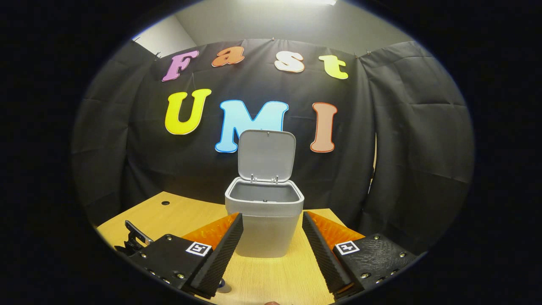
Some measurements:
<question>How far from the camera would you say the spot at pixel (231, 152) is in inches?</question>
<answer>25.2 inches.</answer>
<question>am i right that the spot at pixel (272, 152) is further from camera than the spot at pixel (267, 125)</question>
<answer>No.</answer>
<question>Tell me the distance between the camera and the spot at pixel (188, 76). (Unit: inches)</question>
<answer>23.3 inches.</answer>
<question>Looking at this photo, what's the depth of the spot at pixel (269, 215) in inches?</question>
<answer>10.4 inches.</answer>
